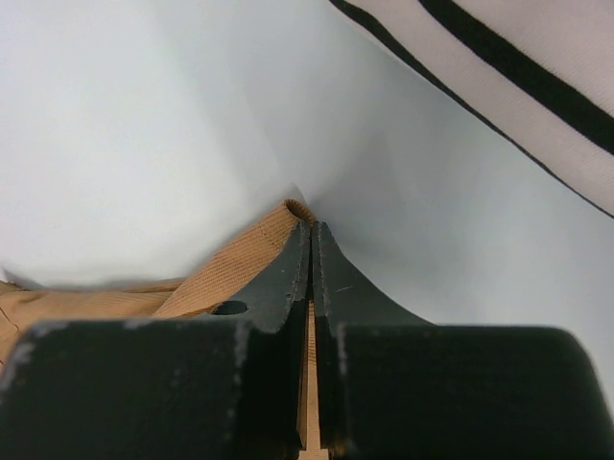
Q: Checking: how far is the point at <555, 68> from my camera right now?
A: 71 millimeters.
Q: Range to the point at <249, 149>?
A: 138 millimeters.
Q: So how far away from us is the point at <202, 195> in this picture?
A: 157 millimeters.
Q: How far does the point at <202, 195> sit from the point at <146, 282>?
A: 71 millimeters.
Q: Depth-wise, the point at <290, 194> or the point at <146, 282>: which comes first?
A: The point at <290, 194>.
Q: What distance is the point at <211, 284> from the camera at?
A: 174 millimeters.
